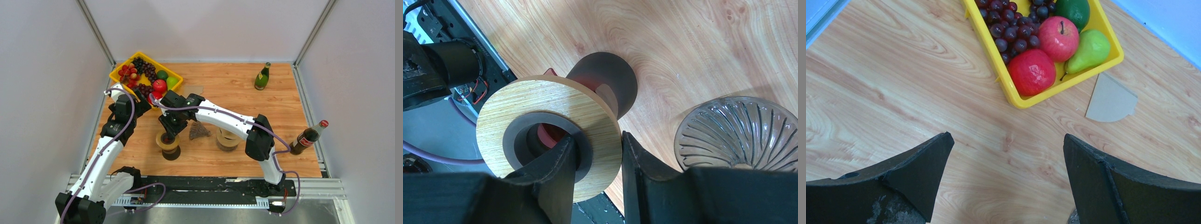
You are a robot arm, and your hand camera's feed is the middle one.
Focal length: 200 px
Please say distance from gripper finger tip until the stand at (x=519, y=109). Report lengths in cm. -> 5.4 cm away.
